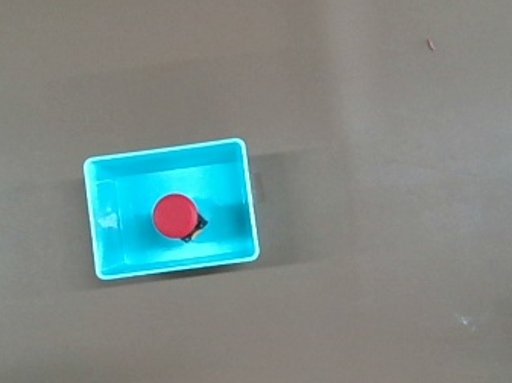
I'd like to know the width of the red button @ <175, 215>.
39 millimetres
